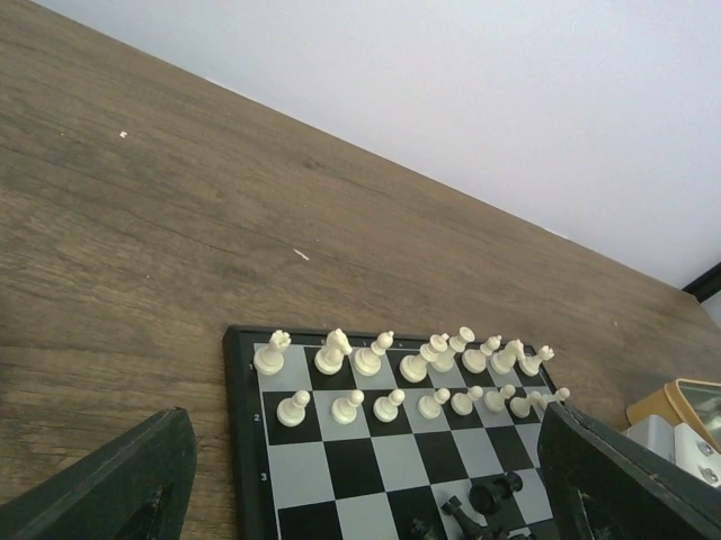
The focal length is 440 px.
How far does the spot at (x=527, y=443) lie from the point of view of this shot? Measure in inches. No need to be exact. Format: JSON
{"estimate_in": 13}
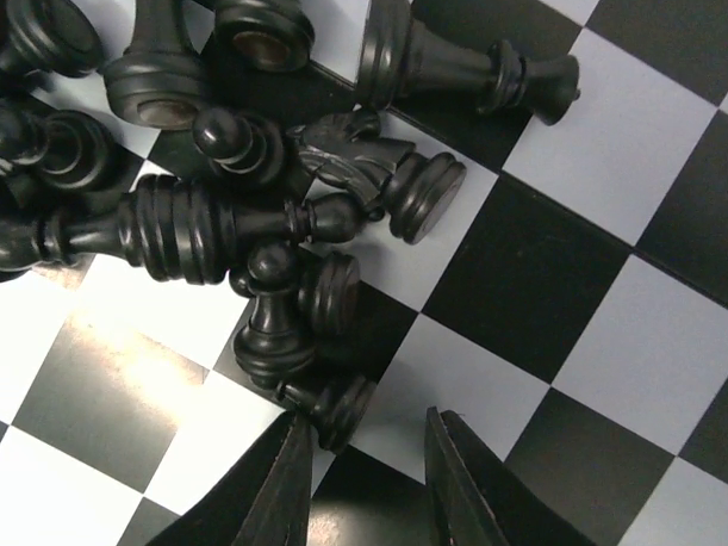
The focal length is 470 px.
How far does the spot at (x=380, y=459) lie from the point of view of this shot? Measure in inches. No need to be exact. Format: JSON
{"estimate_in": 4}
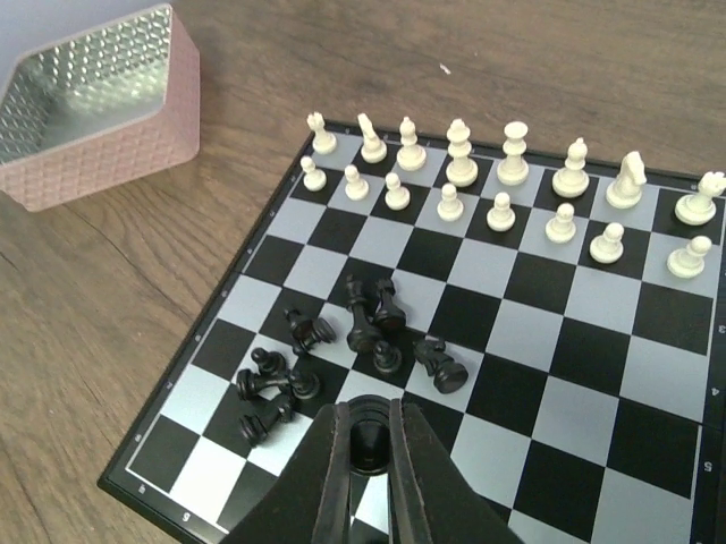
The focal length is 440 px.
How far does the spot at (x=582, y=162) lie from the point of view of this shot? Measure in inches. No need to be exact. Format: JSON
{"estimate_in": 10}
